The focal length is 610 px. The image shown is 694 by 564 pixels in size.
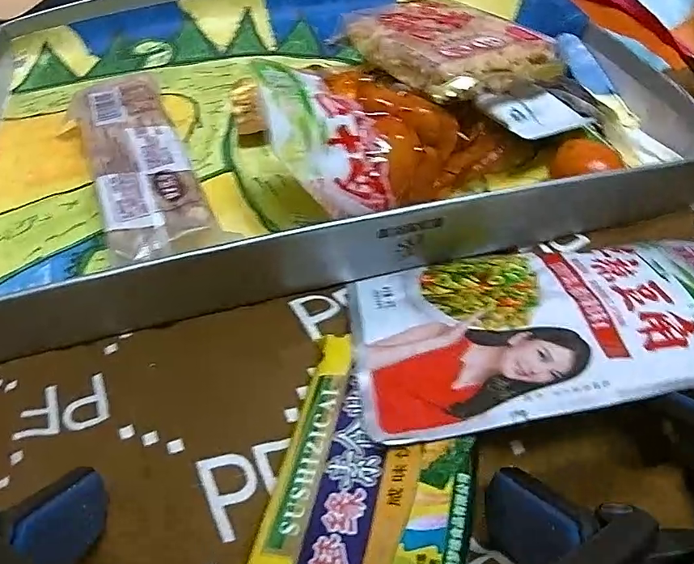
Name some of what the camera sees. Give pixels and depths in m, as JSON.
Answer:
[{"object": "square cracker pack", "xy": [454, 41], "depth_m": 0.261}, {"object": "yellow-green packet", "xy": [358, 495], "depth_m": 0.139}, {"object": "orange", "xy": [584, 155], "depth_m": 0.233}, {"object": "long bar packet", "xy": [139, 164], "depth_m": 0.219}, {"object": "green-and-red pouch", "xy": [340, 146], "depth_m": 0.205}, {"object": "metal tray", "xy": [334, 252], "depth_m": 0.202}]

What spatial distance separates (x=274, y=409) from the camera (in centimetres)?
17.4

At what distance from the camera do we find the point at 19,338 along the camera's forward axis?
0.19m

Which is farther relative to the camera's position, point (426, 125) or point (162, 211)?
point (426, 125)

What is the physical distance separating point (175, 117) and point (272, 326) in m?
0.15

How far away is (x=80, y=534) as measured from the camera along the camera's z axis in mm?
113

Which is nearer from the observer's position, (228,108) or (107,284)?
(107,284)

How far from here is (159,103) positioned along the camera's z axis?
255 mm

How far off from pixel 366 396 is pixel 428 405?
0.058ft

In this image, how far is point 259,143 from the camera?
278 millimetres

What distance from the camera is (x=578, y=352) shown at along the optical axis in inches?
6.26

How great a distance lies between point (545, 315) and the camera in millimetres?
175

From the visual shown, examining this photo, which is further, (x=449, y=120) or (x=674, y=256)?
(x=449, y=120)

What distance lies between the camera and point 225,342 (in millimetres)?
196

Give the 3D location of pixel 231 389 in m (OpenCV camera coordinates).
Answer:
(-0.035, 0.033, 0.181)

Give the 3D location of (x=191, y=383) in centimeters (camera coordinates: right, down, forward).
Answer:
(-4.9, 3.2, 18.3)

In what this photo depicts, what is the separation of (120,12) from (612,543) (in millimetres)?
390

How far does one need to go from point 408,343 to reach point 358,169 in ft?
0.22
